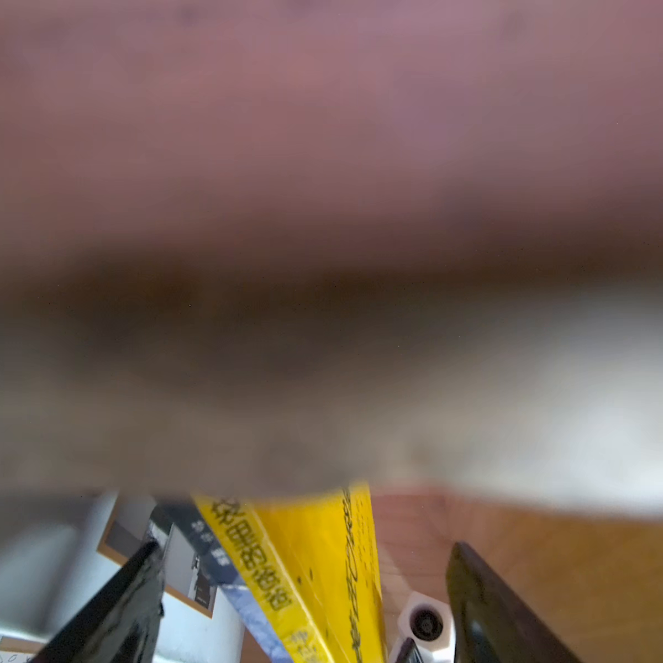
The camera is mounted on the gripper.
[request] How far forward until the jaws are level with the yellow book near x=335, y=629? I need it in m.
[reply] Roughly 0.007 m.
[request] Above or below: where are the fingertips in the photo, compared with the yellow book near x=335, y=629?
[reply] Above.
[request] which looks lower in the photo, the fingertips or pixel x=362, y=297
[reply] The fingertips.
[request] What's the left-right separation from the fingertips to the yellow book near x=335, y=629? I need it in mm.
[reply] 10 mm right.
